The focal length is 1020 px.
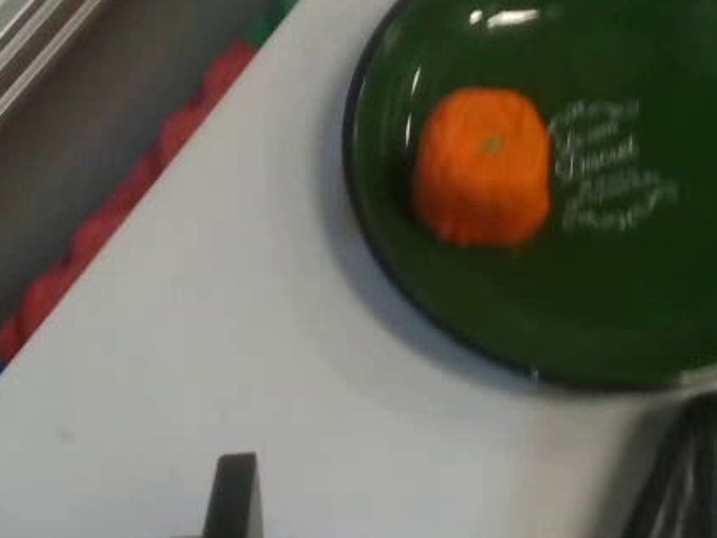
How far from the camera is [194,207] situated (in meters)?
0.47

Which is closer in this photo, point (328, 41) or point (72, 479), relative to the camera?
point (72, 479)

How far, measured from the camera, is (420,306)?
1.398 feet

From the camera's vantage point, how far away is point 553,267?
455 millimetres

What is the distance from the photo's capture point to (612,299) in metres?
0.45

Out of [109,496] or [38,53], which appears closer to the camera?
[109,496]

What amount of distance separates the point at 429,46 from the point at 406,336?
141 mm

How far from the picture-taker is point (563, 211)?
1.524 feet

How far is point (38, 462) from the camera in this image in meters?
0.43

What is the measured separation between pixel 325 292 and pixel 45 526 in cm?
15.5

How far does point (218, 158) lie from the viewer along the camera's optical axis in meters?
0.48

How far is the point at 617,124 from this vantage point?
0.48 meters

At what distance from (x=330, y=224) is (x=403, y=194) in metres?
0.04

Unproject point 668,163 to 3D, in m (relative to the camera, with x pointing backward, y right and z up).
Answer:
(-0.473, 0.138, 0.047)

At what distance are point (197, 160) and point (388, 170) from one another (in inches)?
3.52

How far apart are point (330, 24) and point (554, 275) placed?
0.17 metres

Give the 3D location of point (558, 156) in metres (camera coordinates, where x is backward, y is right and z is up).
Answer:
(-0.474, 0.090, 0.051)

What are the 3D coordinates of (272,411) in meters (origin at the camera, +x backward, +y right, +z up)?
(-0.435, -0.037, -0.061)

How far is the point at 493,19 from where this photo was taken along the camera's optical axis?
1.635 feet

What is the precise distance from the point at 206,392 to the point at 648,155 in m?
0.22
